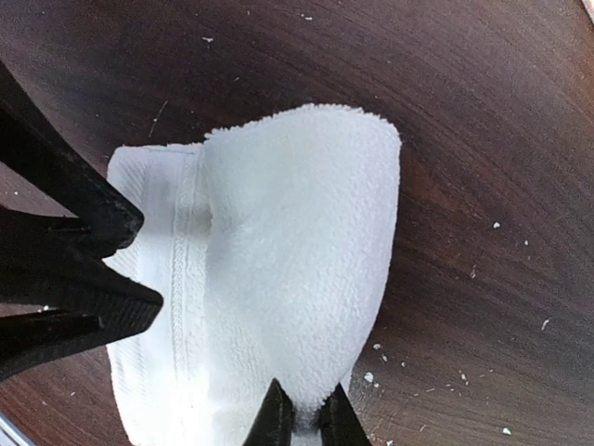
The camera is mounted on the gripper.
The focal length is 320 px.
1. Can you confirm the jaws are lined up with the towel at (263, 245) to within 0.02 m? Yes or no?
No.
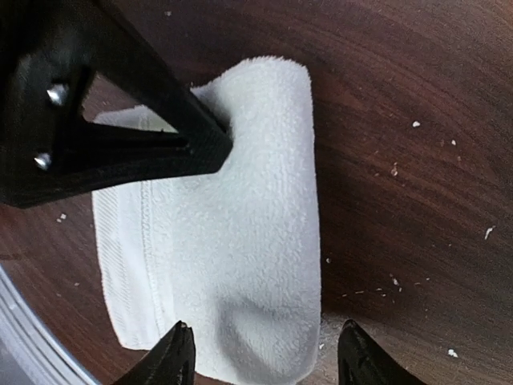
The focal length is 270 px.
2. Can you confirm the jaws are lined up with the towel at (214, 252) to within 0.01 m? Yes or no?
No.
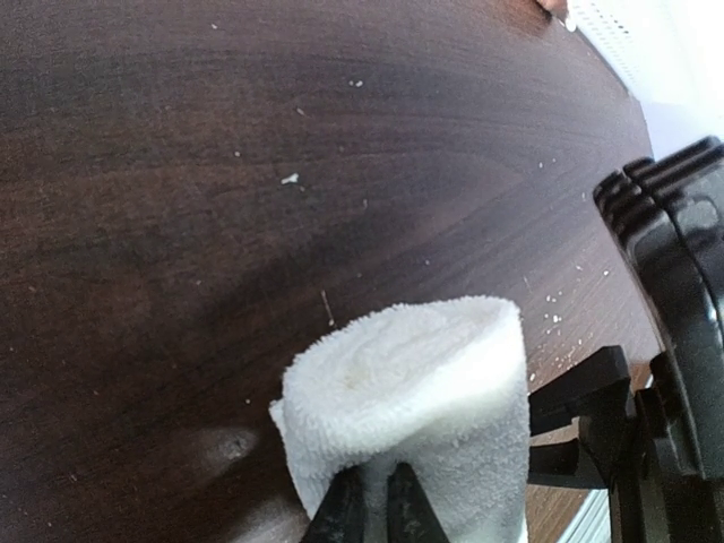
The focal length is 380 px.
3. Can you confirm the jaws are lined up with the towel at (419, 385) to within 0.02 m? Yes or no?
No.
